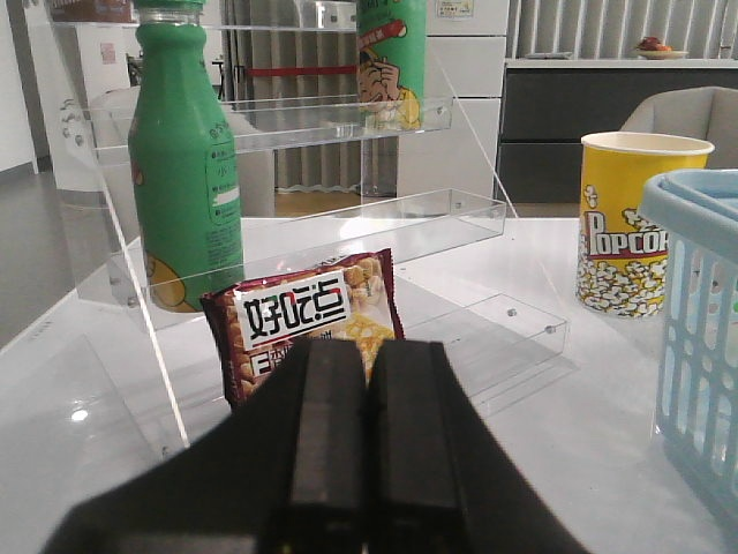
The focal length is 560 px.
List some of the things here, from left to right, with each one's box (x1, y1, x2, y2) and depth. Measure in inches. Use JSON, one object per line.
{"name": "green bottle", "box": [128, 0, 243, 312], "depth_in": 13.5}
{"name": "clear acrylic shelf", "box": [157, 272, 567, 440], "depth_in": 21.4}
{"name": "brown snack bag", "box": [201, 249, 404, 409], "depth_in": 13.8}
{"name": "green chip can", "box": [357, 0, 427, 129], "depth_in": 20.0}
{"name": "yellow popcorn bucket", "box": [575, 132, 714, 317], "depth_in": 22.6}
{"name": "beige chair", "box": [620, 87, 738, 169], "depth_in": 70.6}
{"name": "light blue plastic basket", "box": [639, 170, 738, 521], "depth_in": 13.8}

